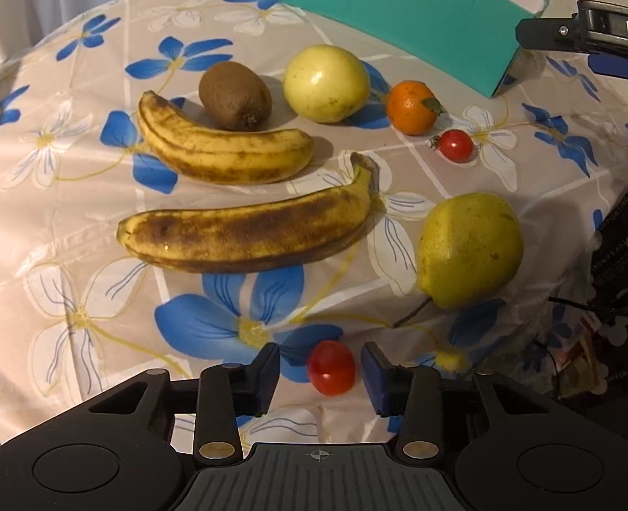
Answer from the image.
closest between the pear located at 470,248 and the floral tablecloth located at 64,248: the pear
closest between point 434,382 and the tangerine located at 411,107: point 434,382
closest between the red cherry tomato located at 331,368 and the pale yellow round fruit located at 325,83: the red cherry tomato
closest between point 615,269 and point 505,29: point 505,29
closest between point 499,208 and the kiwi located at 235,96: point 499,208
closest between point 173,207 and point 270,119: point 173,207
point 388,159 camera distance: 24.1 cm
